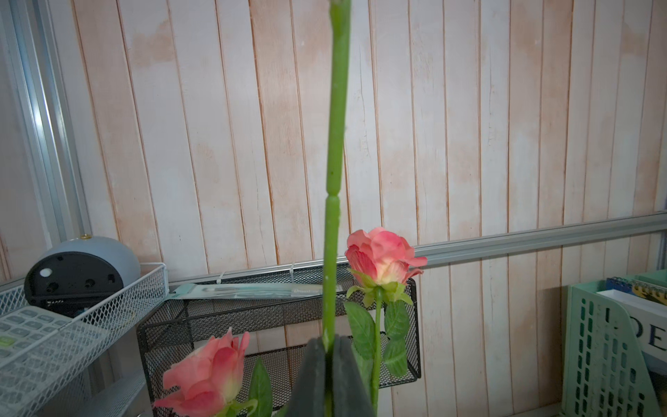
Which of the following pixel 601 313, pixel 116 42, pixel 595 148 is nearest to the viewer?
pixel 116 42

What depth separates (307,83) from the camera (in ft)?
1.317

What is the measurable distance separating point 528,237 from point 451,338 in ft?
0.815

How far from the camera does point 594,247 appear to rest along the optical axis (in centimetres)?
53.0

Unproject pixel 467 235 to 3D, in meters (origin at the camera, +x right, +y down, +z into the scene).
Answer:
(0.289, 0.043, 0.482)

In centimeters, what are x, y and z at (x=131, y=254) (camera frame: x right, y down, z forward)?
(-24.0, 4.8, 28.6)

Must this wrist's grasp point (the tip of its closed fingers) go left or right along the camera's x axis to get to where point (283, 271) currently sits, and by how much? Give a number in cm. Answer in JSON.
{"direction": "left", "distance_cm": 7.2}

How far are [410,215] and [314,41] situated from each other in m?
0.341

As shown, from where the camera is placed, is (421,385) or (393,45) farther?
(421,385)

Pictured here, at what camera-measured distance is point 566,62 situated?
0.471 meters

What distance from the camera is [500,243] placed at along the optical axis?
1.521 feet

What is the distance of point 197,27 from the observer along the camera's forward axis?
0.362m

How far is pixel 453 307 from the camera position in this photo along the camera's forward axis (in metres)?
0.489

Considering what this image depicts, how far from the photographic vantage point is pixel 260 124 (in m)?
0.394

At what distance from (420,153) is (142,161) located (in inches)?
18.83

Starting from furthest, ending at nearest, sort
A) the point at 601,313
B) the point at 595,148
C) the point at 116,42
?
1. the point at 595,148
2. the point at 601,313
3. the point at 116,42

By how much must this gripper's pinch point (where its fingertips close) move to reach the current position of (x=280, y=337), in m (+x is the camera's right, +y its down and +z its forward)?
(-0.087, 0.164, 0.334)

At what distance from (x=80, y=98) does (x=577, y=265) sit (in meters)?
0.987

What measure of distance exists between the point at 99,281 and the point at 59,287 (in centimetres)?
3.3

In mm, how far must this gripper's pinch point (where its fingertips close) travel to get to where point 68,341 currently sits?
274

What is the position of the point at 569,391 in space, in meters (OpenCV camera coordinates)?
(0.500, 0.344, 0.480)

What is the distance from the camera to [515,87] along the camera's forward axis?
0.464 meters

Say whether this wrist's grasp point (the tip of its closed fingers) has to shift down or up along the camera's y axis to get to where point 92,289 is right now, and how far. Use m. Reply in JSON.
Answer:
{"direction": "down", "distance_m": 0.028}

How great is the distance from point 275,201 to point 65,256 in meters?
0.255

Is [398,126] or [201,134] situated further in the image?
[398,126]

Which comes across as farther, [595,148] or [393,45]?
[595,148]

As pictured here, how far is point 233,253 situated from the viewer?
40.9 cm
